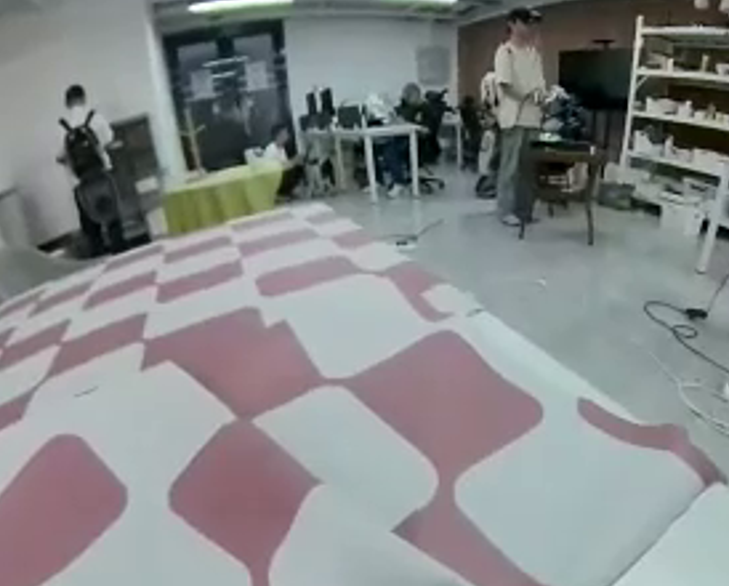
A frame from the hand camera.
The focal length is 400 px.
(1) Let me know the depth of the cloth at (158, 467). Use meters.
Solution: About 0.174 meters.
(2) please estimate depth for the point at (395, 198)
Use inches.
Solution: About 183.1 inches.
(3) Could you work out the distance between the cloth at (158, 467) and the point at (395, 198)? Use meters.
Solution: About 4.635 meters.
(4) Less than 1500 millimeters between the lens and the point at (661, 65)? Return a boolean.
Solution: False
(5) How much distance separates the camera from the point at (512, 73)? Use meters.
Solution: About 2.718 meters.
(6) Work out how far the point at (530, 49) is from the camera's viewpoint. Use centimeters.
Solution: About 270.5 centimeters.
